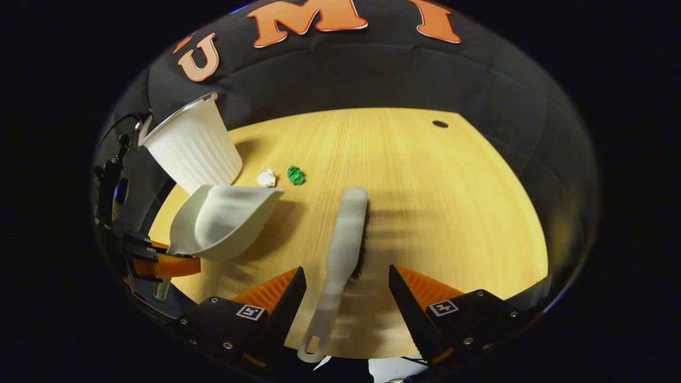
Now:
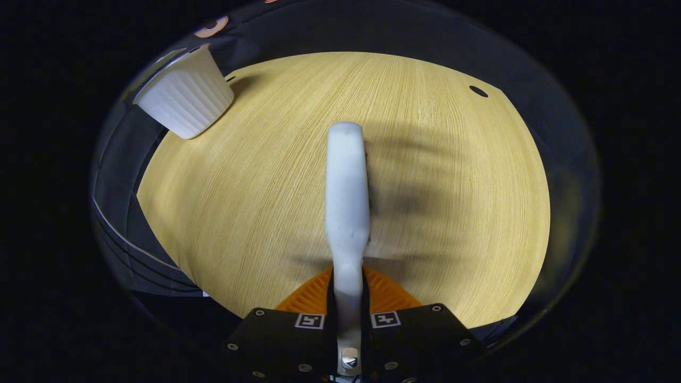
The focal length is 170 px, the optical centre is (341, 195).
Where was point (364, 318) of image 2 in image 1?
on the gripper
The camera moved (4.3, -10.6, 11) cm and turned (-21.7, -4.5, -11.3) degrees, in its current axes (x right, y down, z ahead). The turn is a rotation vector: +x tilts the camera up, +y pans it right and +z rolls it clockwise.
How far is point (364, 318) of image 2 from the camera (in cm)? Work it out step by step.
Match in image 1: it moves with the camera, so can't triangulate
Estimated depth ≈ 7.0 cm
